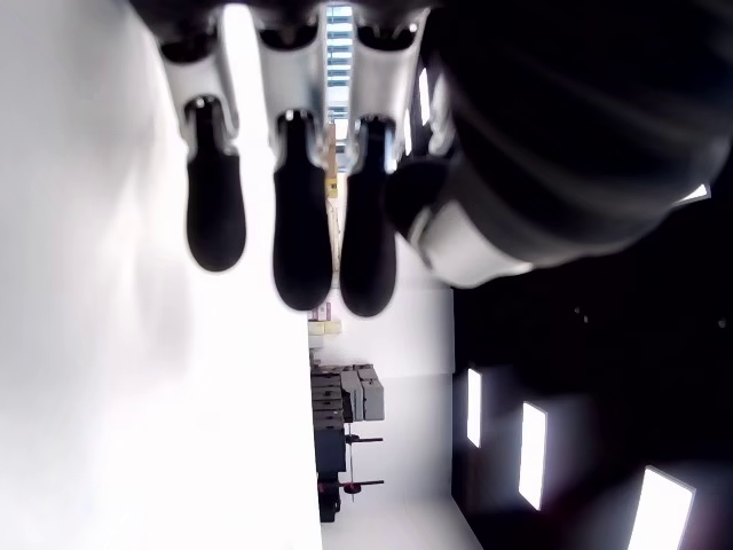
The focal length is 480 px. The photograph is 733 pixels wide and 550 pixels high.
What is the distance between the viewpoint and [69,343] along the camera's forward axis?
0.203 feet

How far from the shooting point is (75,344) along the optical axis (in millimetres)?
63

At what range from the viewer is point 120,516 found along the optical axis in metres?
0.07

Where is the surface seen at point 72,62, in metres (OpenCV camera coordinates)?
(-0.045, -0.034, 0.055)

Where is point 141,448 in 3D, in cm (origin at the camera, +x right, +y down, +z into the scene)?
(-4.6, 3.4, 8.5)

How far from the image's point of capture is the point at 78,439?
6.1cm

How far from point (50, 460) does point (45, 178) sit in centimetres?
4.1

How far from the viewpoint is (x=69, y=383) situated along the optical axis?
0.06 m

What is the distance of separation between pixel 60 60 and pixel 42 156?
0.01 m

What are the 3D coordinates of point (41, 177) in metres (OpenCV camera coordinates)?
(-0.045, -0.015, 0.053)

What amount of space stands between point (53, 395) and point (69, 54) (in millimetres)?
51

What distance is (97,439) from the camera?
68mm

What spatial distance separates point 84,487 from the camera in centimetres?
6.0

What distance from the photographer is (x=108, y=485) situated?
68 millimetres

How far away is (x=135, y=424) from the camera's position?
83mm
